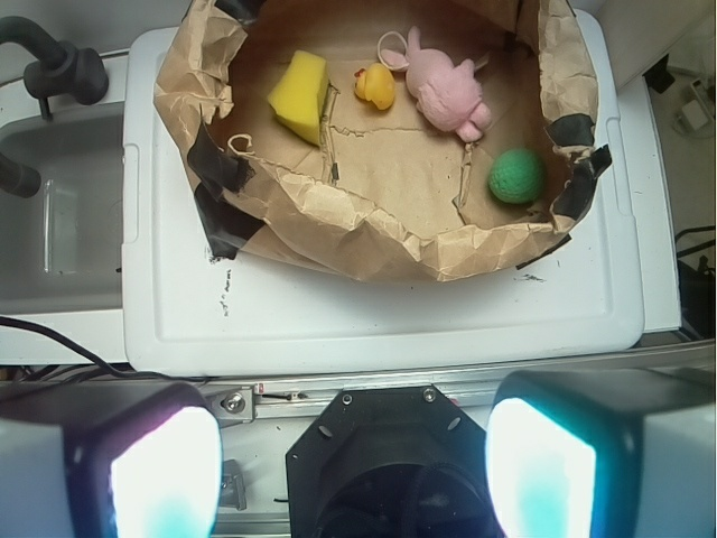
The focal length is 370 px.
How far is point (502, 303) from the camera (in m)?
0.293
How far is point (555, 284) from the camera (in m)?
0.294
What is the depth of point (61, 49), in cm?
27.3
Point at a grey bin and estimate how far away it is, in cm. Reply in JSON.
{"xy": [57, 223], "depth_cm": 31.0}
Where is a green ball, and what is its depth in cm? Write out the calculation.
Pixel: (515, 175)
Endpoints: (487, 176), (545, 176)
Apparent size = 545 - 487 = 58 px
Real size: about 4.0 cm
Distance = focal length * real size / apparent size = 370 * 4.0 / 58 = 25.5 cm
